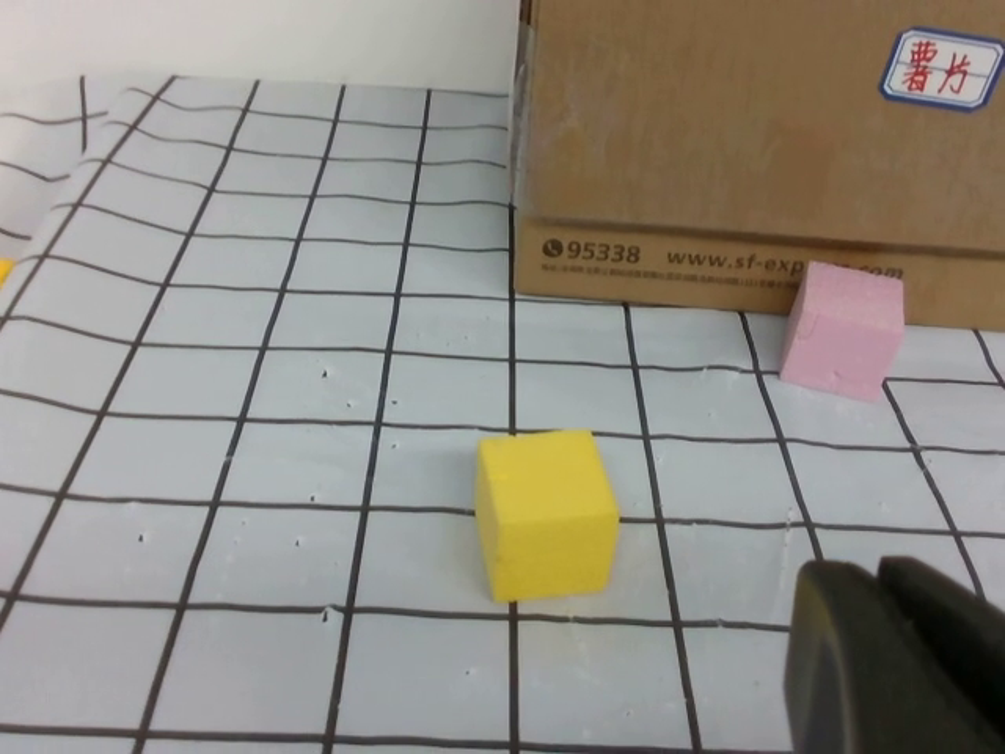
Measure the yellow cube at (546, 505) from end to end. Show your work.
Actual size ≈ 5.2 cm
Opposite edges: (540, 432), (555, 596)
Apparent size = √((555 - 540)² + (596 - 432)²) = 165 px
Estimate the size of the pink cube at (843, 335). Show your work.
Actual size ≈ 5.0 cm
Opposite edges: (831, 391), (859, 269)
Apparent size = √((859 - 831)² + (391 - 269)²) = 125 px
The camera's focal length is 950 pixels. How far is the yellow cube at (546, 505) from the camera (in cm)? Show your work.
Distance = focal length · actual size / apparent size = 950 · 5.2 / 165 = 29.9 cm
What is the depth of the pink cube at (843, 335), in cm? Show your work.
Distance = focal length · actual size / apparent size = 950 · 5.0 / 125 = 38.0 cm
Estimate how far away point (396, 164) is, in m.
0.522
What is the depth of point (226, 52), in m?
0.579
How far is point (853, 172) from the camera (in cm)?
36.2
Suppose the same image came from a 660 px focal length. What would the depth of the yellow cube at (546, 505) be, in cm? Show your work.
Distance = focal length · actual size / apparent size = 660 · 5.2 / 165 = 20.8 cm
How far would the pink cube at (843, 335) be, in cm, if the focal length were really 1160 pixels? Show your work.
Distance = focal length · actual size / apparent size = 1160 · 5.0 / 125 = 46.4 cm
